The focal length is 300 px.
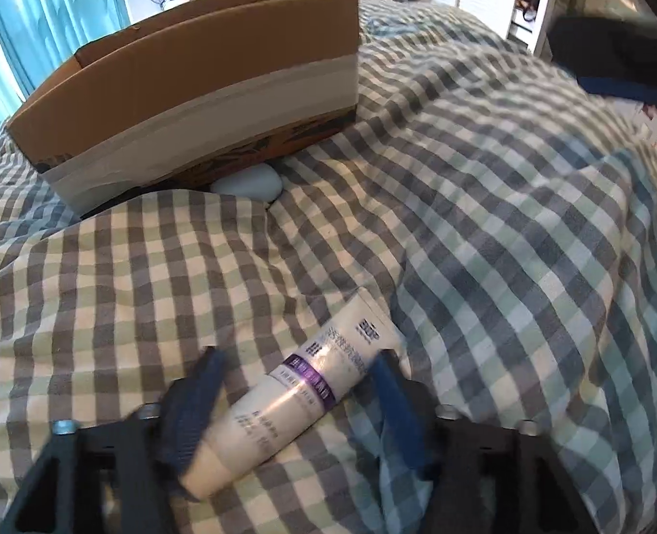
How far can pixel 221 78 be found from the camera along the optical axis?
132mm

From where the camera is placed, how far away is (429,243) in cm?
14.4

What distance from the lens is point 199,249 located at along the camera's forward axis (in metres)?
0.14

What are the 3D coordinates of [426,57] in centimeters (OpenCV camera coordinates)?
(10.1, -20.4, 22.8)

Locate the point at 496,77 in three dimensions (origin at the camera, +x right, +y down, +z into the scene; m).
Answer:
(0.135, -0.147, 0.171)

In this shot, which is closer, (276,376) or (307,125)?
(276,376)

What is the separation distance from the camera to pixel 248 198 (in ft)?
0.60

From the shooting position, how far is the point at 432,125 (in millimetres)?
176

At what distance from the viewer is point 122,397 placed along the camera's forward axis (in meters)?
0.08

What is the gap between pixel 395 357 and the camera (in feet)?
0.36

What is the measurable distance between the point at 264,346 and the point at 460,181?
0.424 feet

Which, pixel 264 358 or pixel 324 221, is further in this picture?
pixel 324 221

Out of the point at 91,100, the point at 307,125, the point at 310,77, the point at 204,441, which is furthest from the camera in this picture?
the point at 307,125

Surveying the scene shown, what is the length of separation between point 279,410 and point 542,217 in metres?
0.13

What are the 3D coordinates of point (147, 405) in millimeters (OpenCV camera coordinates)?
(-54, 42, 72)

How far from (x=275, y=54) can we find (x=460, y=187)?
125 millimetres

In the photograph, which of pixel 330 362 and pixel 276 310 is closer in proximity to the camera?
pixel 330 362

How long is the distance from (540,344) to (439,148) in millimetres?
128

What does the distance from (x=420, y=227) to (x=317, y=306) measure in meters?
0.07

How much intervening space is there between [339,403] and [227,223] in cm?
11.7

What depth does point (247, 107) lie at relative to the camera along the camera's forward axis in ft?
0.51

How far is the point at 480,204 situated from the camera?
13.1 centimetres

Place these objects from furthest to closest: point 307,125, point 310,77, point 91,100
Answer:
point 307,125
point 310,77
point 91,100
